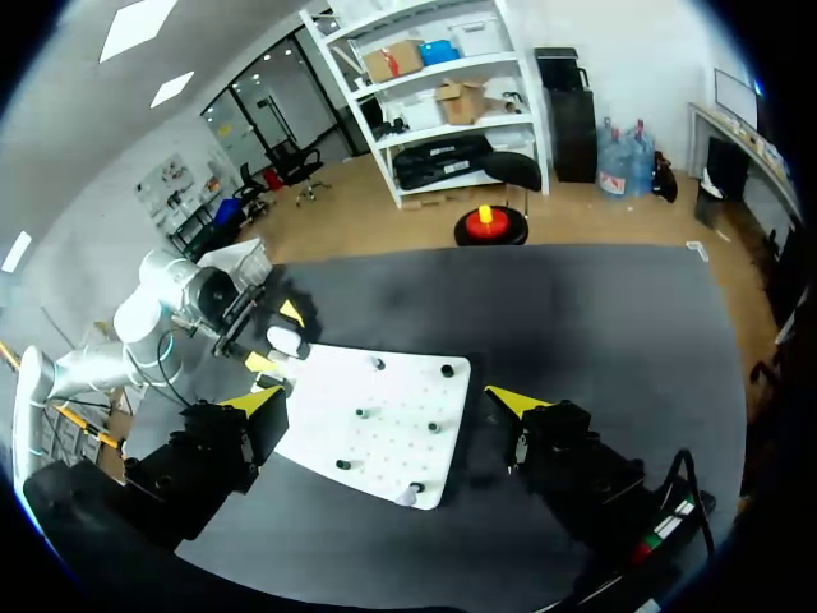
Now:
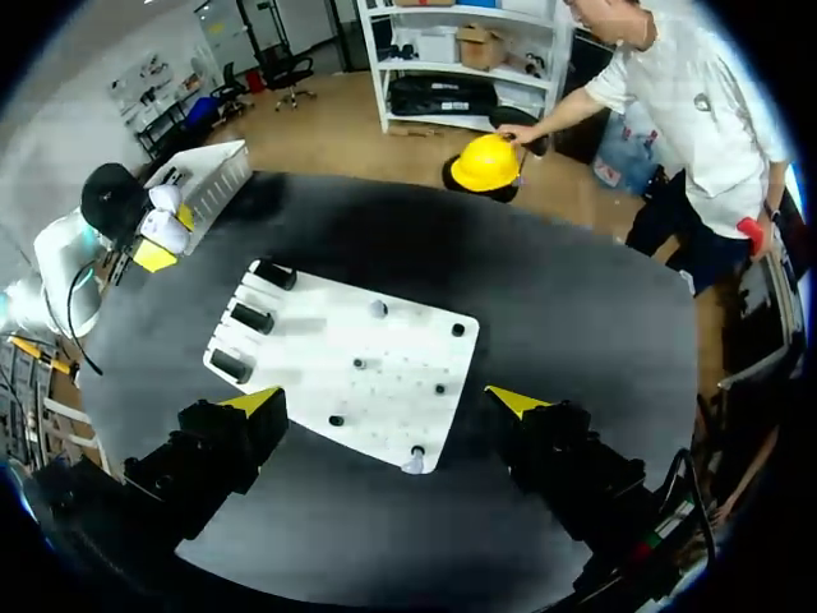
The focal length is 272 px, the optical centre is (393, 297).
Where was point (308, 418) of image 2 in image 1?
[319, 465]
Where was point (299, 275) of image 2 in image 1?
[311, 346]
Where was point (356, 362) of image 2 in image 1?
[358, 412]
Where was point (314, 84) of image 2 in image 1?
[327, 175]
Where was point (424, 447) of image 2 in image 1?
[423, 484]
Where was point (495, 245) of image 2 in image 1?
[482, 284]
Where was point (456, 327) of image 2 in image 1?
[445, 368]
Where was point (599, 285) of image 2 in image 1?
[596, 290]
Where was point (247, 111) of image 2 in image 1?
[270, 209]
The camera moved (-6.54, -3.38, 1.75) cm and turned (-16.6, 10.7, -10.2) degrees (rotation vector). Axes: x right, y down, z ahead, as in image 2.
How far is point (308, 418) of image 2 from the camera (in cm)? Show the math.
Same point in image 1: (319, 465)
Lens distortion: too large to triangulate
Depth ≈ 24.1 cm
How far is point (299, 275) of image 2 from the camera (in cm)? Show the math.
Same point in image 1: (311, 346)
Lens distortion: small
With the camera's turn undone = (311, 346) rotated by (16.6, -10.7, 10.2) degrees = (251, 246)
Disparity in x = 251 - 299 = -48 px
Pixels from centre = 251 - 393 = -142 px
Depth = (focal length · move right - pixels from centre · move ahead) / disparity = (272 · (-6.54) - (-142) · 1.75) / (-48) = (-1778.88 - (-248.5)) / (-48) = -1530.38 / (-48) = 31.9 cm
